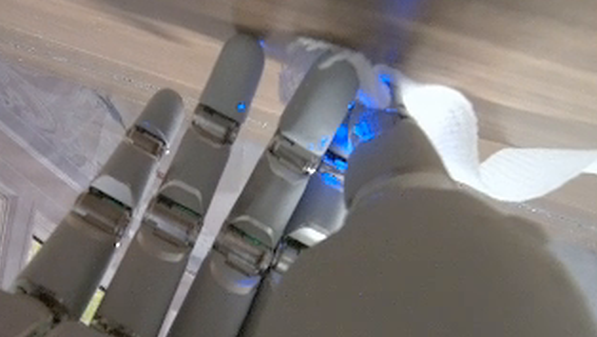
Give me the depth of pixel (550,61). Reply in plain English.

Roughly 100 millimeters from the viewpoint.

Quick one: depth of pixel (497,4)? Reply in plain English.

84 millimeters from the camera.

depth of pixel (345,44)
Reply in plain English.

It's 122 millimeters away.

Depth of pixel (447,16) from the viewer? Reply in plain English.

The camera is 93 millimeters from pixel (447,16).

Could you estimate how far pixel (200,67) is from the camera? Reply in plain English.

Pixel (200,67) sits about 205 millimeters away.

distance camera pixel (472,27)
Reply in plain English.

Somewhere near 95 millimeters.

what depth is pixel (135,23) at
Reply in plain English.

It's roughly 163 millimeters from the lens.

